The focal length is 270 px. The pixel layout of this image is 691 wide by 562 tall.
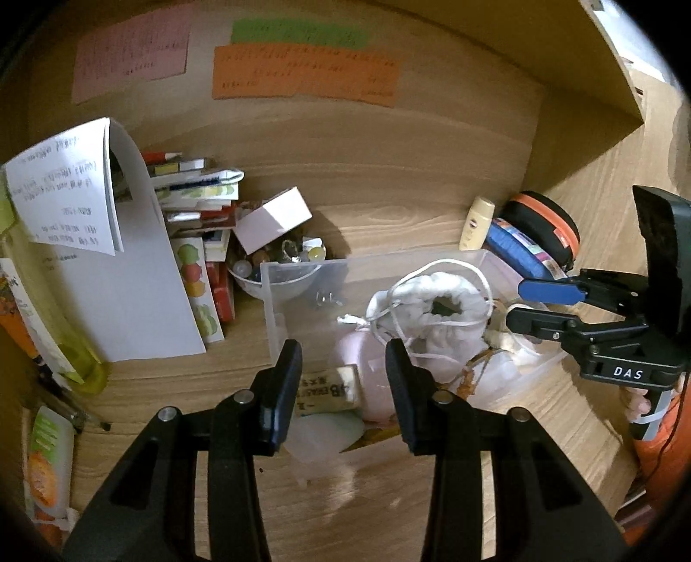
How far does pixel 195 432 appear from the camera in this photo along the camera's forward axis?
64mm

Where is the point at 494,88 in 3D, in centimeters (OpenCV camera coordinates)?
(23.2, -29.6, 28.2)

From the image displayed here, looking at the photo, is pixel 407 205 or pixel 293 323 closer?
pixel 293 323

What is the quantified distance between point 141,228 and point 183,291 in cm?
6.3

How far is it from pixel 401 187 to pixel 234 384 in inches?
12.38

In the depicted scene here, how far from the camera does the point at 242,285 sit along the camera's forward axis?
0.248m

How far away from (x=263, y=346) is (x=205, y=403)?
0.081 metres

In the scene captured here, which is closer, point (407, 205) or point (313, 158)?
point (313, 158)

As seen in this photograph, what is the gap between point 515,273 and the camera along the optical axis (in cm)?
26.3

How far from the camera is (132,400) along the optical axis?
0.163 m

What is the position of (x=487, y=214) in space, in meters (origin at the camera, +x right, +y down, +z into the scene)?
(0.222, -0.101, 0.363)

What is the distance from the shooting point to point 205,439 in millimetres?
64

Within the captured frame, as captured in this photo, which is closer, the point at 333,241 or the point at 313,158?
the point at 313,158

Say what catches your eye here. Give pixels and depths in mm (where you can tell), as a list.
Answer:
- paper-wrapped eraser [330,391]: 133 mm
- clear plastic bin [302,276]
- worktop [388,207]: 361 mm
- white box [271,218]: 234 mm

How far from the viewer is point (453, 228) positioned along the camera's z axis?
42.9cm

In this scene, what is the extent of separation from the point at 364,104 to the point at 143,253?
10.69 inches

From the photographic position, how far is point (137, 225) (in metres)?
0.134

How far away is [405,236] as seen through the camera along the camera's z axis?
402 millimetres
